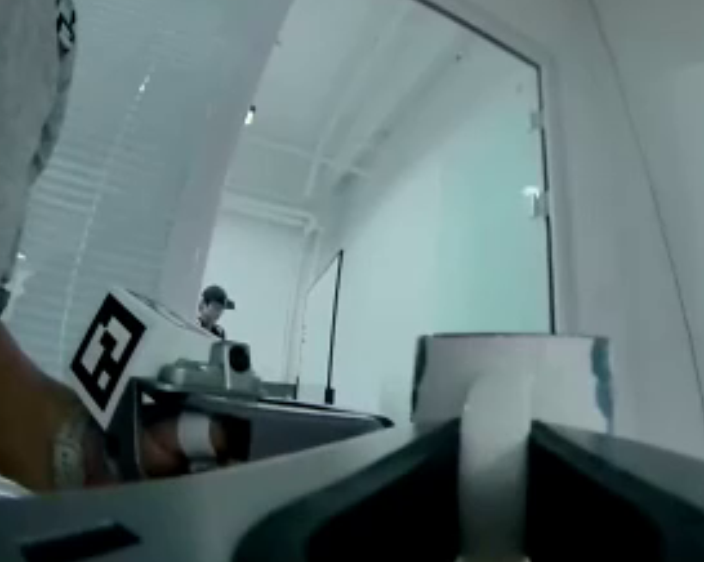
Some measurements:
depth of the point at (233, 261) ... 450.2cm
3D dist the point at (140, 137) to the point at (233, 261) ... 387.9cm
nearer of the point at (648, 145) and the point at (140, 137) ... the point at (140, 137)
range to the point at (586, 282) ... 99.8cm
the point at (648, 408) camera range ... 87.2cm
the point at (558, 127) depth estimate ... 109.4cm
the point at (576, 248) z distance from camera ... 101.5cm
